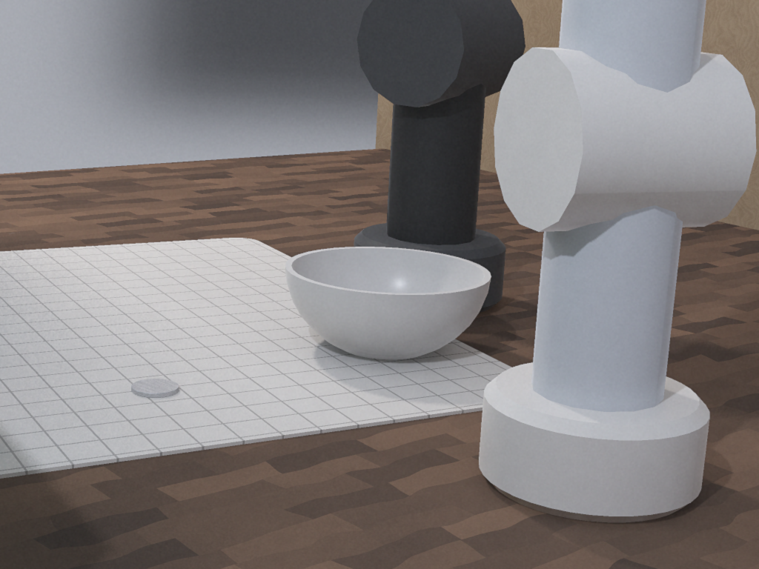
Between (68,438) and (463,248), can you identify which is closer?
(68,438)

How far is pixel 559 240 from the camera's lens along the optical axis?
1.488ft

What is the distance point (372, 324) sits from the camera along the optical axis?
58.9 centimetres

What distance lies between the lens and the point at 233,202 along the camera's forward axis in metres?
0.983

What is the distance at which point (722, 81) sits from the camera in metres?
0.443

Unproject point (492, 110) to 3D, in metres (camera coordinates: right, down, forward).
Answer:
(0.100, -0.153, 1.182)

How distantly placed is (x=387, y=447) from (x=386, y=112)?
812 millimetres

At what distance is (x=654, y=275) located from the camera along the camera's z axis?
0.449m

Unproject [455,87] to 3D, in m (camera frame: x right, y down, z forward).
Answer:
(0.038, -0.098, 0.671)

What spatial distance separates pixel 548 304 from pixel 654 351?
0.130 ft

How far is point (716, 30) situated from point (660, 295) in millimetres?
596

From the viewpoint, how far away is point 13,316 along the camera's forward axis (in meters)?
0.653

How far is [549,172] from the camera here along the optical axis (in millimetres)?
438

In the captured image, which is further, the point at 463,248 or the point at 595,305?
the point at 463,248

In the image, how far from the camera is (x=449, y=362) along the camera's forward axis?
617 millimetres

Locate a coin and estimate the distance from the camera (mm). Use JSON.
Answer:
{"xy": [155, 388], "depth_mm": 553}

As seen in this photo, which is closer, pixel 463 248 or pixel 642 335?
pixel 642 335

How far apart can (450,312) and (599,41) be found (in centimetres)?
19.0
